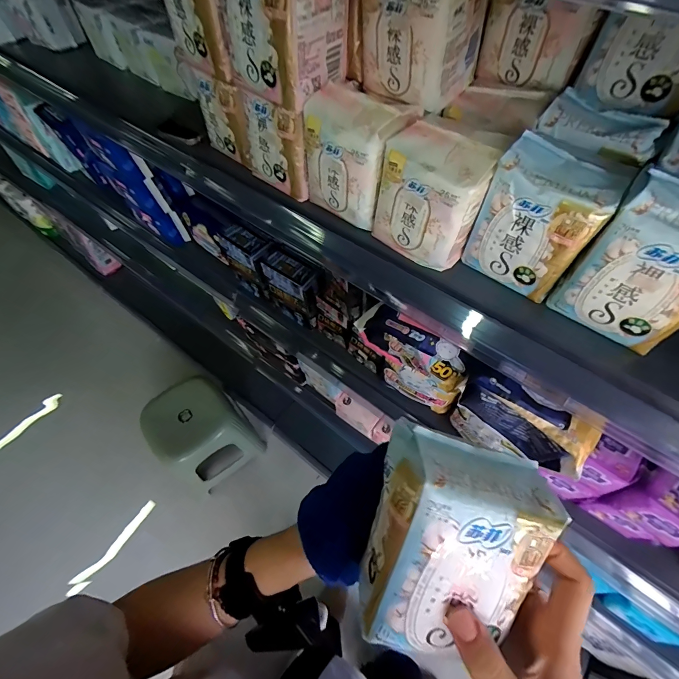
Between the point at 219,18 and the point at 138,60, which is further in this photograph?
the point at 138,60

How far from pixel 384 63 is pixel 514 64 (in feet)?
0.453

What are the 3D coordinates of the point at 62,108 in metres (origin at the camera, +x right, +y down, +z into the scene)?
(-0.590, -0.492, 0.752)

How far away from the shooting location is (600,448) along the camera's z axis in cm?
44.6

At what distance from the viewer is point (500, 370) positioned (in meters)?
0.402

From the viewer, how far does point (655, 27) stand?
11.63 inches

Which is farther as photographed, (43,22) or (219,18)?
(43,22)

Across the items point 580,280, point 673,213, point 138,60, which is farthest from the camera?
point 138,60

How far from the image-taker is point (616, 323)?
1.041 ft

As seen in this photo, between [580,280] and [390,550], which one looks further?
[580,280]

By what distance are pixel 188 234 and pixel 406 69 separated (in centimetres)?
65.2

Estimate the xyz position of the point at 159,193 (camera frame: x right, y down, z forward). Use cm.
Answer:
(-37.6, -30.6, 73.9)

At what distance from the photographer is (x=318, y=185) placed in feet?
1.347

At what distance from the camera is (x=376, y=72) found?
37.2 cm

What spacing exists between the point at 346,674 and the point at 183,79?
89.7 centimetres

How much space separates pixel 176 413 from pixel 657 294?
1.296m

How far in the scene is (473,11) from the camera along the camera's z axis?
0.321 metres

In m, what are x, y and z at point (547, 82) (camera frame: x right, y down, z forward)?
(0.215, -0.264, 0.364)

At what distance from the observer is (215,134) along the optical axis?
0.489 meters

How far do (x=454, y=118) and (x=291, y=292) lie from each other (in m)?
0.374

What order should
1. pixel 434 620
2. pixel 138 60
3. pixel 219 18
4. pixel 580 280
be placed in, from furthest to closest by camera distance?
pixel 138 60 > pixel 219 18 > pixel 580 280 > pixel 434 620

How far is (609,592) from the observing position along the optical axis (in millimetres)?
642

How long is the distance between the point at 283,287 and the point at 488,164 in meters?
0.419
